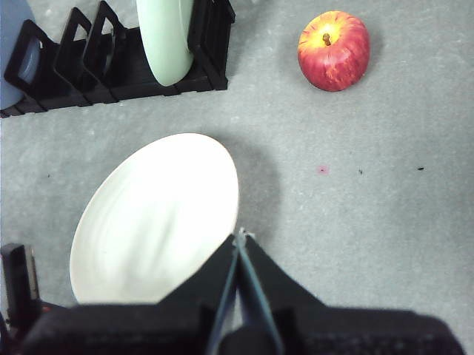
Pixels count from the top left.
Need the vertical delta between the gripper's pointing axis and the apple in gripper coordinates. Answer: up by 7.0 cm
How far in front of the tool tip does the apple sit along the approach axis, ignoring sideways offset? Answer: 22.6 cm
Lateral offset direction of the apple relative to the TCP: left or right? Answer: right
